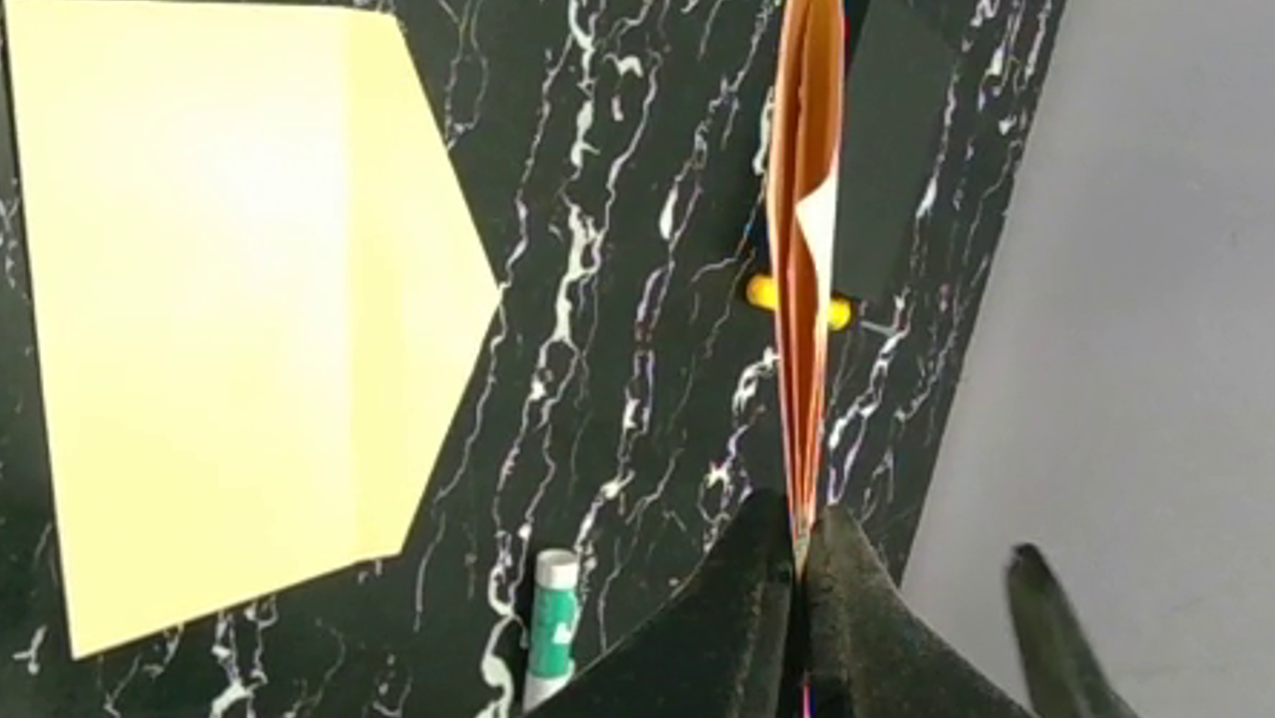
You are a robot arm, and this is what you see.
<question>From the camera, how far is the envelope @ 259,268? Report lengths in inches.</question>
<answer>About 17.5 inches.</answer>
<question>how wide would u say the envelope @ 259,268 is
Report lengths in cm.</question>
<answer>About 17.6 centimetres.</answer>
